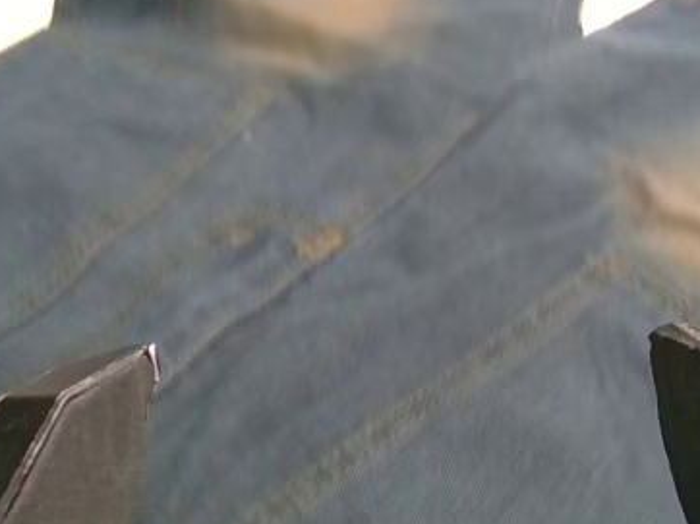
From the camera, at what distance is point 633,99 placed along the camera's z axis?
1.035 feet

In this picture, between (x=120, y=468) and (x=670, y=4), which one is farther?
(x=670, y=4)

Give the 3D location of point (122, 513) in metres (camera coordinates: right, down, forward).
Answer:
(-0.027, 0.030, 0.091)

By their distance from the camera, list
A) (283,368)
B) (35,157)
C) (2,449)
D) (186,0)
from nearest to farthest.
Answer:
1. (2,449)
2. (283,368)
3. (35,157)
4. (186,0)

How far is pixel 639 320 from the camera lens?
245mm

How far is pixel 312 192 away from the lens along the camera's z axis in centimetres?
28.4

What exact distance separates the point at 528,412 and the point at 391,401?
0.133 feet

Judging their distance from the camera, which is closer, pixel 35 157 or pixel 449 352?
pixel 449 352

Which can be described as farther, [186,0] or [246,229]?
[186,0]

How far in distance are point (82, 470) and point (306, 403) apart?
5.80 inches

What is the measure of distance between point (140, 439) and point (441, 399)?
13.6 cm

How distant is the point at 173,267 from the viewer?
0.260 meters

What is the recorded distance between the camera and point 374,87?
33.2 centimetres

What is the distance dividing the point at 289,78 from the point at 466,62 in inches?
3.14

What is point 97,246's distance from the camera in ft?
0.884

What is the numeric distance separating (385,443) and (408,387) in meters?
0.021

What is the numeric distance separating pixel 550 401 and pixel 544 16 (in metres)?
0.207

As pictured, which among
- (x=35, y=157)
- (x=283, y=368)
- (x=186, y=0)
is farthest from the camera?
(x=186, y=0)

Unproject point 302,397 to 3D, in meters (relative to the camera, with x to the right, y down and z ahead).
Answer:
(-0.014, 0.040, 0.224)

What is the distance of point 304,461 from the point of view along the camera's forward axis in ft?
0.689

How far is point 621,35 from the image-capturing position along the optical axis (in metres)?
0.340

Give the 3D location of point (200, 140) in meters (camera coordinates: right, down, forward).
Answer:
(-0.061, -0.049, 0.311)

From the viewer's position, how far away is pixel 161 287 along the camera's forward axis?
9.99 inches
